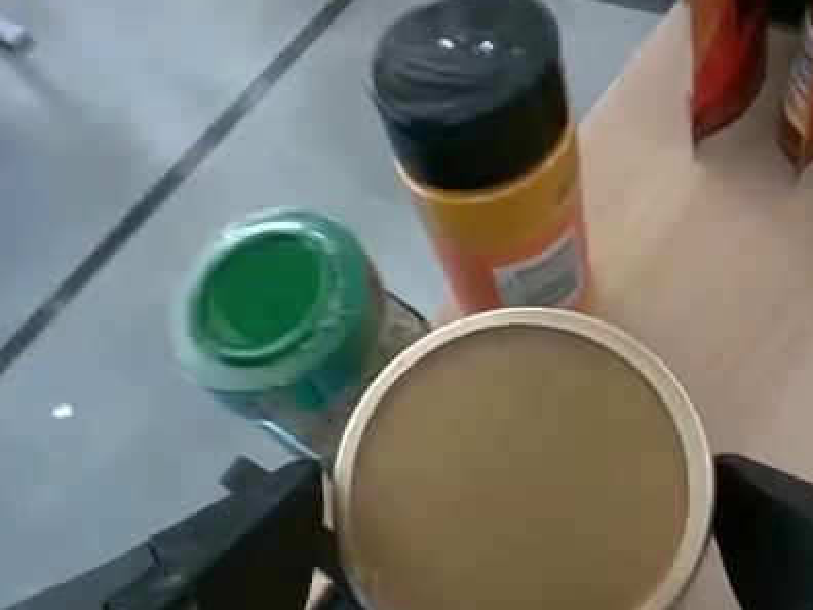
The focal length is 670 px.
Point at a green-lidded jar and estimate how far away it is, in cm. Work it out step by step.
Position in the image: (290, 329)
Edge pixels: (230, 408), (352, 237)
Size in pixels = √((352 − 230)² + (408 − 237)²) = 210 px
Actual size ≈ 4.3 cm
Distance from the camera = focal length × actual size / size in pixels = 670 × 4.3 / 210 = 13.7 cm
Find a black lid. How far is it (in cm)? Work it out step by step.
Position in the image: (469, 91)
Edge pixels: (376, 102), (561, 78)
Size in pixels = √((561 − 376)² + (102 − 78)²) = 187 px
Actual size ≈ 4.1 cm
Distance from the camera = focal length × actual size / size in pixels = 670 × 4.1 / 187 = 14.7 cm
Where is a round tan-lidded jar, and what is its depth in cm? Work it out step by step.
Position in the image: (522, 467)
Edge pixels: (335, 498), (711, 498)
Size in pixels = 711 − 335 = 376 px
Actual size ≈ 5.4 cm
Distance from the camera = focal length × actual size / size in pixels = 670 × 5.4 / 376 = 9.6 cm
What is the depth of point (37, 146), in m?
2.016
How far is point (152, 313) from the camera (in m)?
1.582
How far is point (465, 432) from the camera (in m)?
0.102
